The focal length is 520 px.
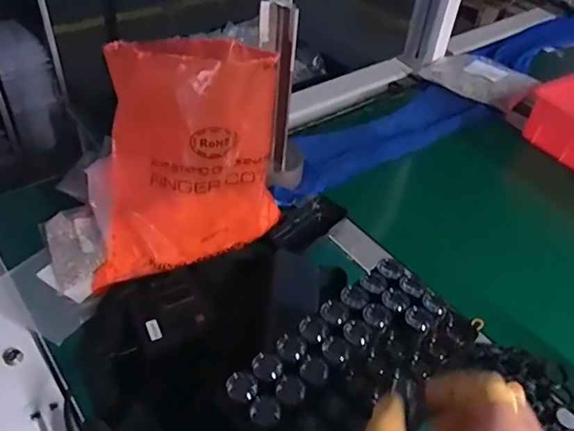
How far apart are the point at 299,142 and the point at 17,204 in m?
0.409

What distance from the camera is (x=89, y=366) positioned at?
50.7cm

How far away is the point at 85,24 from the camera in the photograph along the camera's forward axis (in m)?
1.360

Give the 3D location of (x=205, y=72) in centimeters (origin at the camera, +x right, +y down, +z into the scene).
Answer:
(-7.5, -13.2, 48.4)

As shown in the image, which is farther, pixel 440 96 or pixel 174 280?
pixel 440 96

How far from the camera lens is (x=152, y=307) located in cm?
52.5

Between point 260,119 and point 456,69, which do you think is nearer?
point 260,119

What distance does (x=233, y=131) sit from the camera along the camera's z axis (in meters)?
0.512

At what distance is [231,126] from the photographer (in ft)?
1.670

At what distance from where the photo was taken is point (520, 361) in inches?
20.93

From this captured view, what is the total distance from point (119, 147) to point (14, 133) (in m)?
0.993

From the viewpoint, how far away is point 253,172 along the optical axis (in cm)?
54.9

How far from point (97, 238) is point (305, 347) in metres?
0.330

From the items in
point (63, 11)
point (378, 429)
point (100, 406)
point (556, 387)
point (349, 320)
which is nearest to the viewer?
point (378, 429)

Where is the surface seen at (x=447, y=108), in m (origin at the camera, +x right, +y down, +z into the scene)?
(0.267, -0.178, 0.873)

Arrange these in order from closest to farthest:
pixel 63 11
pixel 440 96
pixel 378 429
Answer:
pixel 378 429
pixel 440 96
pixel 63 11

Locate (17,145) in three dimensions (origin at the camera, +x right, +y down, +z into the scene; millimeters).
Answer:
(-730, -189, 1420)

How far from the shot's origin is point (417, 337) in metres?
0.406

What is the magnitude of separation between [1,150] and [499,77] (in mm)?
1233

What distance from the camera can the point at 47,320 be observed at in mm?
563

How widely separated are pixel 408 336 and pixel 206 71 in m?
0.293

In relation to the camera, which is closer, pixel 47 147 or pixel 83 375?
pixel 83 375

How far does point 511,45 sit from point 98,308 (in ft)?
3.090
